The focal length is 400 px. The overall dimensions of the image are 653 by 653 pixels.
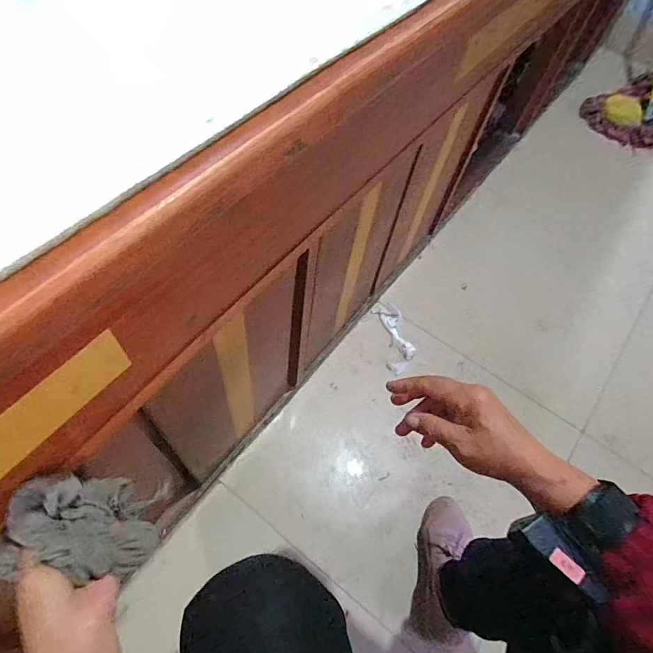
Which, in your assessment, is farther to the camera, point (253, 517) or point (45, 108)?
point (253, 517)

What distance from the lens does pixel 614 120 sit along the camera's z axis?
1544mm

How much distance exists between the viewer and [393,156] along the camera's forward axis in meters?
0.62

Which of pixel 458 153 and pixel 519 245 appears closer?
pixel 458 153

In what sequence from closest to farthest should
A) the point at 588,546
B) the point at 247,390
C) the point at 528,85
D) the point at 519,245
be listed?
the point at 588,546 < the point at 247,390 < the point at 519,245 < the point at 528,85

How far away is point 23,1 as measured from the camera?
0.34 metres

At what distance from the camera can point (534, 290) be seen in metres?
1.15

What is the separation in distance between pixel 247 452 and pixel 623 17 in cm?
208.9

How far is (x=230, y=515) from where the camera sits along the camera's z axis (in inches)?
29.01

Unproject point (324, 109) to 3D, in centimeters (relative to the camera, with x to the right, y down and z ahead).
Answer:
(-0.4, -16.1, 32.3)

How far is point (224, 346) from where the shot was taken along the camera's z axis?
0.50 meters

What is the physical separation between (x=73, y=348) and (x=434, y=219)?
38.84 inches

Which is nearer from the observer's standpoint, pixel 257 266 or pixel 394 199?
pixel 257 266

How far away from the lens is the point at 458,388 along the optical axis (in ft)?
1.19

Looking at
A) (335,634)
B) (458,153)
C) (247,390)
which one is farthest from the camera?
(458,153)

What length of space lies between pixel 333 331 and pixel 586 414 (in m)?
0.60

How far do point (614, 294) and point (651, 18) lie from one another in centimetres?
122.5

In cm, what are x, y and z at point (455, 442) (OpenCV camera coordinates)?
(11.0, 10.3, 35.2)

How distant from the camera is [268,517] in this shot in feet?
2.46

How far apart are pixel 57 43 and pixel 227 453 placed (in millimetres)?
650

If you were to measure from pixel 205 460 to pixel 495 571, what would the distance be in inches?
19.18

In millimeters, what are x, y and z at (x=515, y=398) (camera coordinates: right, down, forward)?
(445, 178, 994)

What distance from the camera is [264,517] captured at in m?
0.75
